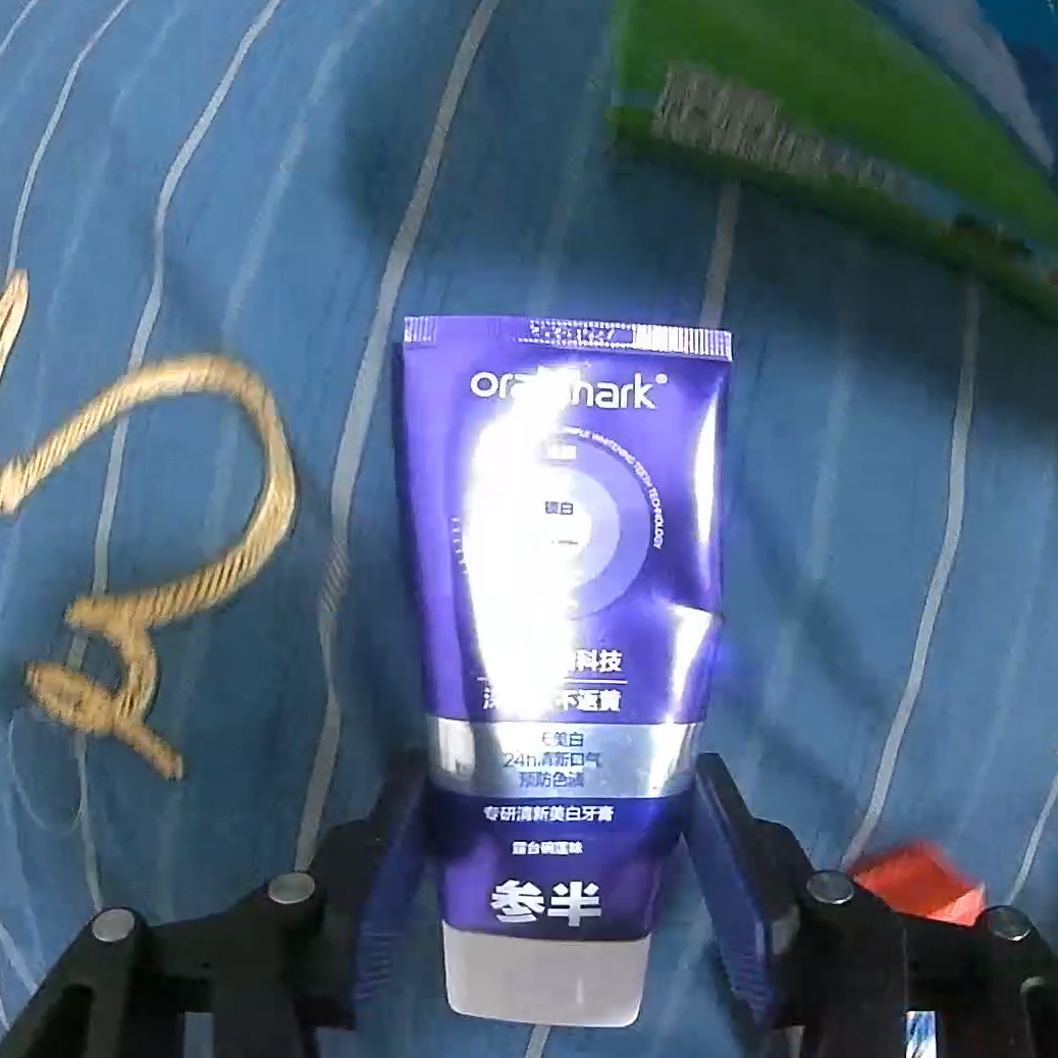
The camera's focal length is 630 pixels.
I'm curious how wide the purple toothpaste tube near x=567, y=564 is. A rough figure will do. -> 5 cm or so.
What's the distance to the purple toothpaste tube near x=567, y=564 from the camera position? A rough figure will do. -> Estimated at 9 cm.
